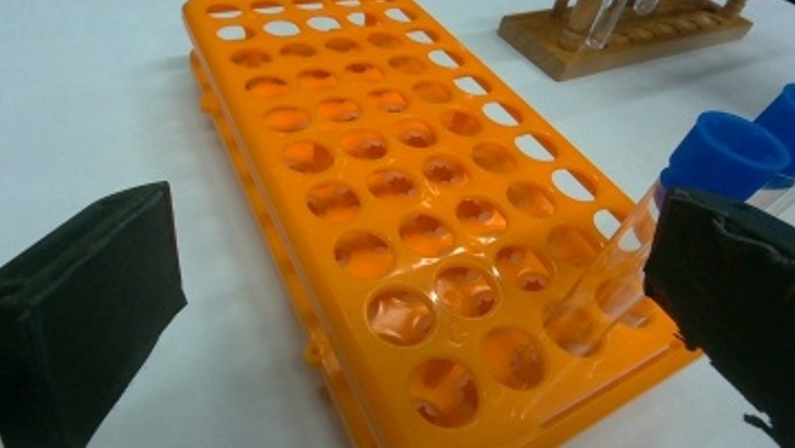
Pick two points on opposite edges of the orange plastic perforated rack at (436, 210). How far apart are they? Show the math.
Actual size ≈ 12.5 cm
Edge pixels: (276, 262), (565, 141)
Apparent size = √((565 - 276)² + (262 - 141)²) = 313 px
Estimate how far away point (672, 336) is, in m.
0.142
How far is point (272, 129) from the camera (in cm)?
18.6
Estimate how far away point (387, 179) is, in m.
0.175
